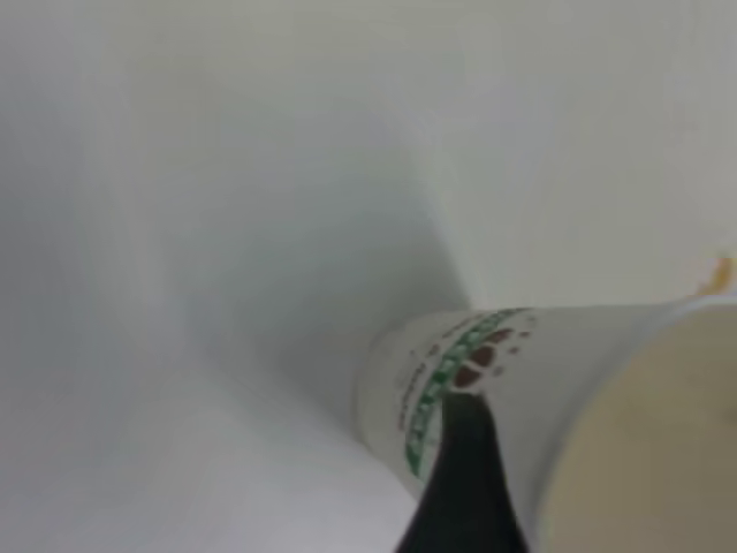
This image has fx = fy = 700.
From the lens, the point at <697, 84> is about three hundred eighteen millimetres away.
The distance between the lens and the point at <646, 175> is three hundred eight millimetres.
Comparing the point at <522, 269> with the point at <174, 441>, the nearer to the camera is the point at <174, 441>.
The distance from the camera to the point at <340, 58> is two hundred forty-five millimetres.
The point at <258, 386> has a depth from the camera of two hundred forty-three millimetres.
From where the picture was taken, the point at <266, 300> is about two hundred forty-two millimetres away.
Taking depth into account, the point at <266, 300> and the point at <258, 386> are thirty millimetres apart.
